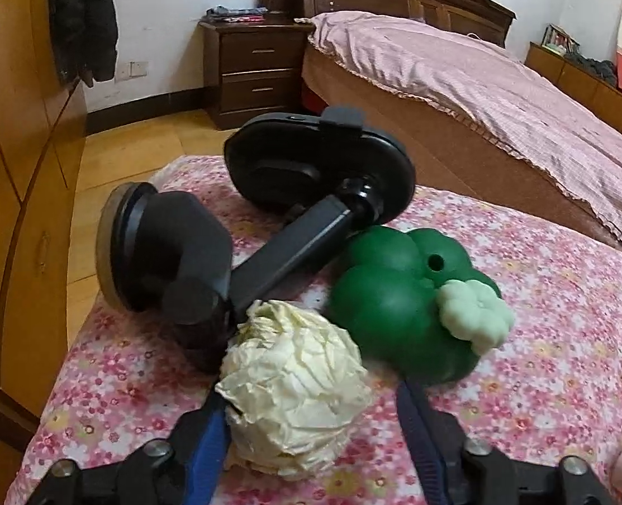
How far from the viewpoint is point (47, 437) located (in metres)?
0.096

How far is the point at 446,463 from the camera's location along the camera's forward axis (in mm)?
66

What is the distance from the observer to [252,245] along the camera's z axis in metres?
0.196

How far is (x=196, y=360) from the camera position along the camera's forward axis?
0.128 metres

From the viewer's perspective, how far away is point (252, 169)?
191mm

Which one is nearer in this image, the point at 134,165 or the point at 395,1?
the point at 134,165

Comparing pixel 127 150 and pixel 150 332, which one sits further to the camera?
pixel 127 150

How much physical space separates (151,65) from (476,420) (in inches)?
73.22

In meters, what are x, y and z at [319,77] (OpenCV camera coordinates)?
(0.030, -0.758, 1.352)

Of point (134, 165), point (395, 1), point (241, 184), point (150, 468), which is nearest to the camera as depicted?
point (150, 468)

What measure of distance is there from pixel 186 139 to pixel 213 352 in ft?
4.990

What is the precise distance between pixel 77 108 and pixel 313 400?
5.354ft

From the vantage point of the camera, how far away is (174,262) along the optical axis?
127 mm

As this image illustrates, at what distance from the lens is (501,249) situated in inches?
8.77

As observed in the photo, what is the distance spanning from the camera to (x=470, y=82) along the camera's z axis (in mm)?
948

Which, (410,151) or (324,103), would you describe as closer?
(410,151)

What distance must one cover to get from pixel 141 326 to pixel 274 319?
7.8 cm

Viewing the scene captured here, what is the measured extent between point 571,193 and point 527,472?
798 millimetres

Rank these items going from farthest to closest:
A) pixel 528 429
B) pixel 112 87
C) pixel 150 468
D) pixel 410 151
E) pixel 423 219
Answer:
pixel 112 87, pixel 410 151, pixel 423 219, pixel 528 429, pixel 150 468

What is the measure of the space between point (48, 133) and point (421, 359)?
1064mm

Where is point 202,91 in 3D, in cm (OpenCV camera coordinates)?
(-57.7, -87.2, 163.8)

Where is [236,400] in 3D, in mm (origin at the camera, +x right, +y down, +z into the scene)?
(-23, 44, 96)

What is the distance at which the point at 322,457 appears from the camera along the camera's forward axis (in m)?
0.095
